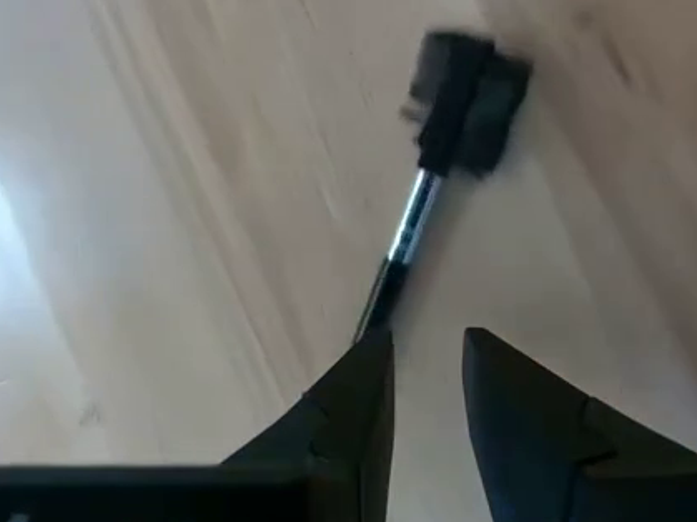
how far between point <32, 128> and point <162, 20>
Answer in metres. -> 0.048
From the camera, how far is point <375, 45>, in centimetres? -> 11.8
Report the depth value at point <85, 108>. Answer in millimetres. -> 144
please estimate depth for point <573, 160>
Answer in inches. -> 4.2
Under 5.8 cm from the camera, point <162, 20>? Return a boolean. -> False
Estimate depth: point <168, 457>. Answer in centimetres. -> 14.7
